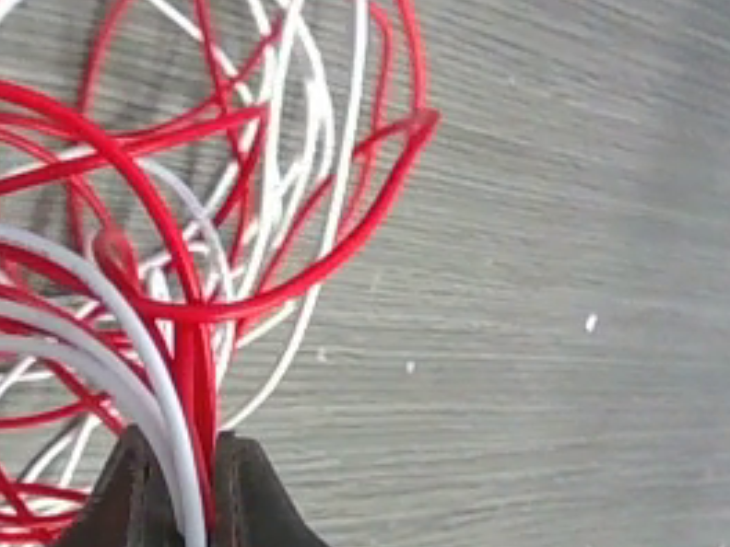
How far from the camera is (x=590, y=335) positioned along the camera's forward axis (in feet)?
1.148

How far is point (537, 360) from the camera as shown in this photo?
0.333 metres

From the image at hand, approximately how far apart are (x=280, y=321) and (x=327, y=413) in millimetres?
34

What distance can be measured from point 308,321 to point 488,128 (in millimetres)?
72

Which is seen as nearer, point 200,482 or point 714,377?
point 200,482

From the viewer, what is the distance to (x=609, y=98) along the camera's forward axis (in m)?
0.316

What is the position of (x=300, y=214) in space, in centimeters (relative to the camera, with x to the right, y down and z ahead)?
(-1.4, -1.3, 23.4)

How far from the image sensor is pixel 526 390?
0.335 metres

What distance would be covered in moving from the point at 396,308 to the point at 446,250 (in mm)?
21

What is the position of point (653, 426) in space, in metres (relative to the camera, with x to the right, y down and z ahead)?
(0.101, 0.055, 0.399)

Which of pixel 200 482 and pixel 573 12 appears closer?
pixel 200 482

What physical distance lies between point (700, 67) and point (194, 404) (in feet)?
0.834

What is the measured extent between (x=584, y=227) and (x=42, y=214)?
0.178 metres

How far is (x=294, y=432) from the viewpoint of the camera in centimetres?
26.8

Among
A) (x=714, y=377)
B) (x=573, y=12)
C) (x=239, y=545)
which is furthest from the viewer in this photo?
(x=714, y=377)

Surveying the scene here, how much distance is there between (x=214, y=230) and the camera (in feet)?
0.710

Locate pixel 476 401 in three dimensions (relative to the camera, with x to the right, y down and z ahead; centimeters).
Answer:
(3.1, 3.7, 31.8)

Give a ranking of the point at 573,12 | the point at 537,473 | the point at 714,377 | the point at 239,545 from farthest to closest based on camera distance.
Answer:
the point at 714,377
the point at 537,473
the point at 573,12
the point at 239,545

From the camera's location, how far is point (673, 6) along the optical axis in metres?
0.323

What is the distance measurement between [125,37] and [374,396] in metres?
0.123

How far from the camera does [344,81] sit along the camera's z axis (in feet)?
0.797

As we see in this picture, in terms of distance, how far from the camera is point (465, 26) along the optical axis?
0.872 feet

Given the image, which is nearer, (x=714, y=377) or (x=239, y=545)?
(x=239, y=545)
